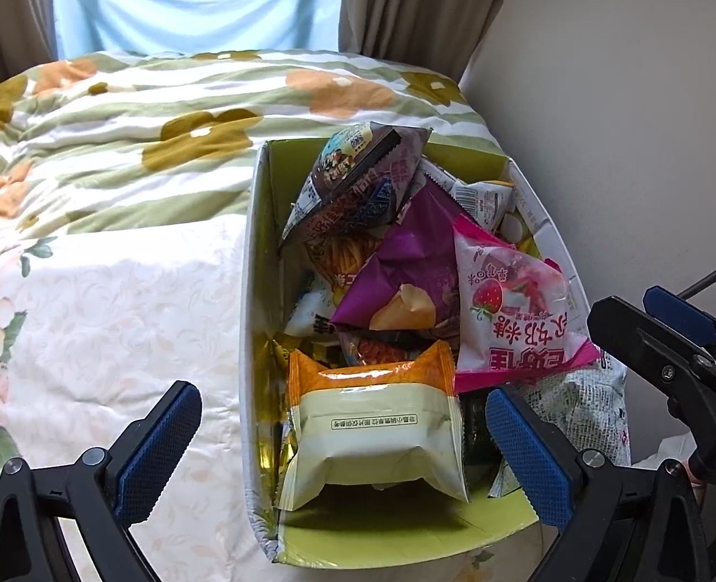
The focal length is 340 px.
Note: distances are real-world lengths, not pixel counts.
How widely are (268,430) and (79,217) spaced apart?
2.242 ft

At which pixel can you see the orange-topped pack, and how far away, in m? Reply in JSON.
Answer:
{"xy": [373, 421], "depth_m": 0.171}

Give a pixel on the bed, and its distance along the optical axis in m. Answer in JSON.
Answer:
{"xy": [136, 117], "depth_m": 0.677}

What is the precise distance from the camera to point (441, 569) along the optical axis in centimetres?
23.2

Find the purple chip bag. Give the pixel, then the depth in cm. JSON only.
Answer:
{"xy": [412, 276], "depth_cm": 22.0}

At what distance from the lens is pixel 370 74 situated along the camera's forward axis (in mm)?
993

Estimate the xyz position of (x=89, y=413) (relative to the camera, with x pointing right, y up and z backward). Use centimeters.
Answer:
(-26.0, -12.0, -23.8)

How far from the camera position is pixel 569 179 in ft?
2.659

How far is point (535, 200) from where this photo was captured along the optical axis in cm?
29.4

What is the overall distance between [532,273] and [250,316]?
179 millimetres

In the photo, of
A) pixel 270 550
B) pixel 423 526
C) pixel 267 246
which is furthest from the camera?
pixel 267 246

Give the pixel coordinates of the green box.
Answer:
(263, 337)

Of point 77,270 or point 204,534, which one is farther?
point 77,270

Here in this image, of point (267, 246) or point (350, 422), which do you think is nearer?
point (350, 422)

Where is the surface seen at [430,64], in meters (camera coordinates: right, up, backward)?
(0.325, 0.975, -1.207)

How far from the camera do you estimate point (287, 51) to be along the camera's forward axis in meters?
1.014

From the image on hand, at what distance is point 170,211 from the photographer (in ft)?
1.851

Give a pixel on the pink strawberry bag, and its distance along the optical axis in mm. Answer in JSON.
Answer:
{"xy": [516, 304], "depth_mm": 195}

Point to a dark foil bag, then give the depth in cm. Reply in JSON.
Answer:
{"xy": [362, 183], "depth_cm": 22.0}

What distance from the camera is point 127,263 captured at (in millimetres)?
324

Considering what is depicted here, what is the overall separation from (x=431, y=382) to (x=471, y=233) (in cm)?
9.8

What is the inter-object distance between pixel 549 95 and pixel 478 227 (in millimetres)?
983

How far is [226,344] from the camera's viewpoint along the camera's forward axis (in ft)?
1.001
